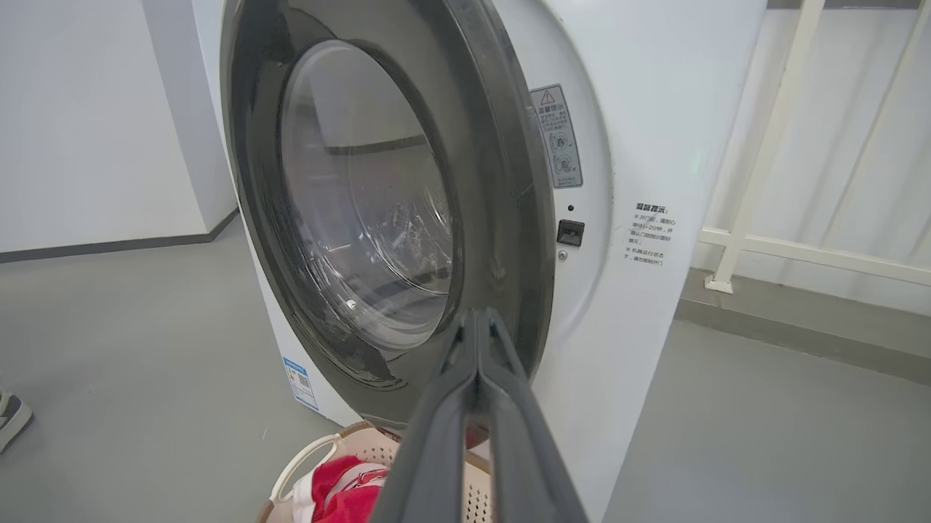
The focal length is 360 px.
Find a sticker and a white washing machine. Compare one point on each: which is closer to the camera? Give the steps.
Sticker: pixel (550, 107), depth: about 29.5 cm
White washing machine: pixel (476, 140), depth: about 20.9 cm
Comparison: 20.9 < 29.5
Answer: white washing machine
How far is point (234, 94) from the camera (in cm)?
39.7
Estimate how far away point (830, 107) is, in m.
0.883
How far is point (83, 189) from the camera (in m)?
1.519
